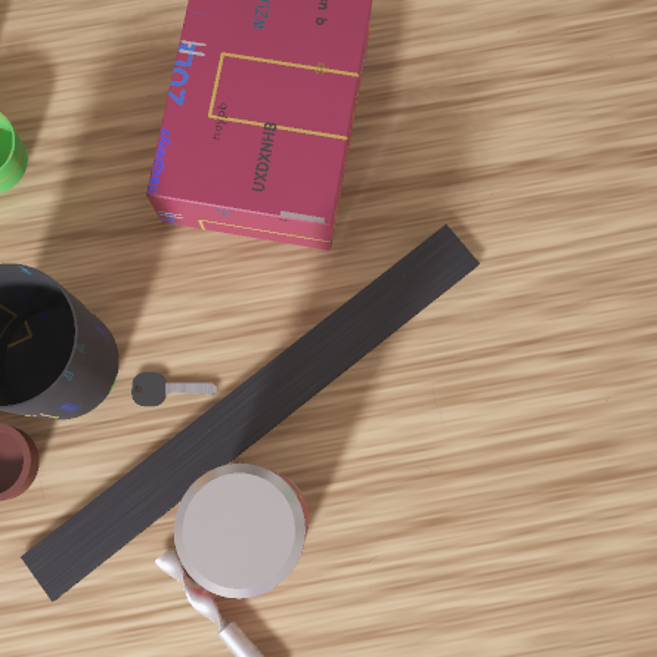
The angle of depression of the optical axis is 80°.
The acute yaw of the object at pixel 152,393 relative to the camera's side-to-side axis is 0°.
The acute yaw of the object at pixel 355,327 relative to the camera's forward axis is 48°.
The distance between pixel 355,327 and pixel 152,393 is 11.8 cm.
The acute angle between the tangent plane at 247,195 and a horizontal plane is 0°.
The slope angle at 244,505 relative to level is 0°.
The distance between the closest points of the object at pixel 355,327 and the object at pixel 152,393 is 0.6 cm.
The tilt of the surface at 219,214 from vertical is 0°.
